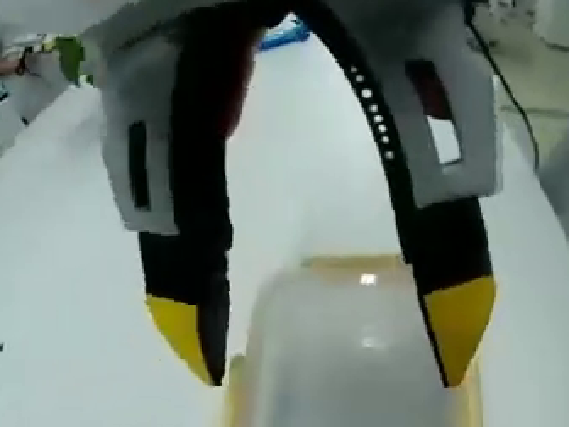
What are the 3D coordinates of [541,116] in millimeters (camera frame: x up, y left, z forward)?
(671, -1497, 1718)

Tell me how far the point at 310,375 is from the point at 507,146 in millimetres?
329

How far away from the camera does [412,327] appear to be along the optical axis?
0.227 meters

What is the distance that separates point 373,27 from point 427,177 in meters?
0.037

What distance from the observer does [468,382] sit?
0.623 ft

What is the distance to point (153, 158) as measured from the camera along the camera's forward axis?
0.095 meters

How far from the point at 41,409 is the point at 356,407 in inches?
11.10

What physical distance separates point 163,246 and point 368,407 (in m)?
0.167

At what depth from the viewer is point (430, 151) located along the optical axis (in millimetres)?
78

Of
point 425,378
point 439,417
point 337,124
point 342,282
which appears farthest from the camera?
point 337,124

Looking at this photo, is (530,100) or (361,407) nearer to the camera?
(361,407)

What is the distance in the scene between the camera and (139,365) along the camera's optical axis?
0.252 meters

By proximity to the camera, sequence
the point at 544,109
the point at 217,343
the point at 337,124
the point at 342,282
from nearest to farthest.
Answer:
the point at 217,343 → the point at 342,282 → the point at 337,124 → the point at 544,109

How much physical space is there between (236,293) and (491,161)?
23.6 cm

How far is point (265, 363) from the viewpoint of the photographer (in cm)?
23.2

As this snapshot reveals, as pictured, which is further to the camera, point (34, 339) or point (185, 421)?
point (34, 339)

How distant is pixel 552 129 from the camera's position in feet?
5.291

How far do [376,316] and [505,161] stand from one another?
23.6 centimetres

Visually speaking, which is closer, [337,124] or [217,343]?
[217,343]

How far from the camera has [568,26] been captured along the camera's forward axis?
7.777 ft

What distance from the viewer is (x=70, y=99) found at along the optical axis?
95.2 centimetres

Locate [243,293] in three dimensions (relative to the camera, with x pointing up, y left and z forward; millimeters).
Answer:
(-63, 34, 279)

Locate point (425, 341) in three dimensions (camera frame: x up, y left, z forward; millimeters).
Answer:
(-85, -95, 218)
